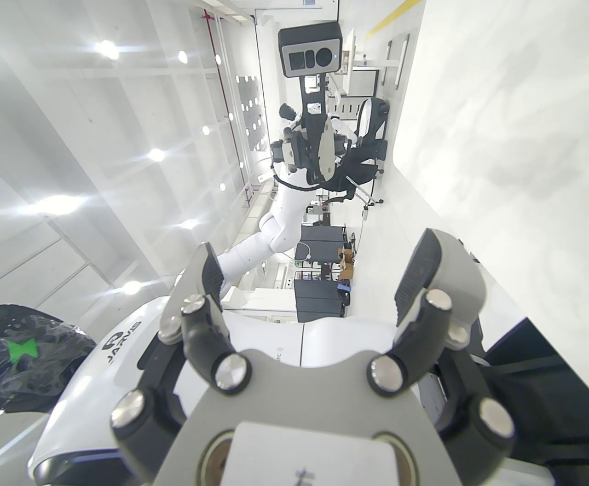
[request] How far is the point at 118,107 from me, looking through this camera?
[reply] 3980 mm
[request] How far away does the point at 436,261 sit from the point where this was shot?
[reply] 81 mm
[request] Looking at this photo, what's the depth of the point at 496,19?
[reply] 270 mm
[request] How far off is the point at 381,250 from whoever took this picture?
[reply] 2934 mm
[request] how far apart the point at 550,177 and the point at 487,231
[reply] 93 mm
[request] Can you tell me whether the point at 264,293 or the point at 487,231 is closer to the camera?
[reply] the point at 487,231
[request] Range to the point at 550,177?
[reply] 203 mm
